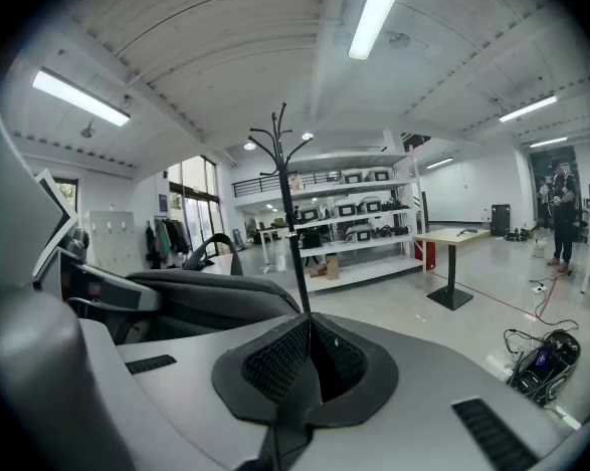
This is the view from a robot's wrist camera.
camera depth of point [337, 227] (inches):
265.3
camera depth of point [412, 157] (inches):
70.0
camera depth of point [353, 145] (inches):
206.3
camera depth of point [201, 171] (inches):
218.6
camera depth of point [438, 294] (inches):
48.2
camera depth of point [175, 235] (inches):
123.0
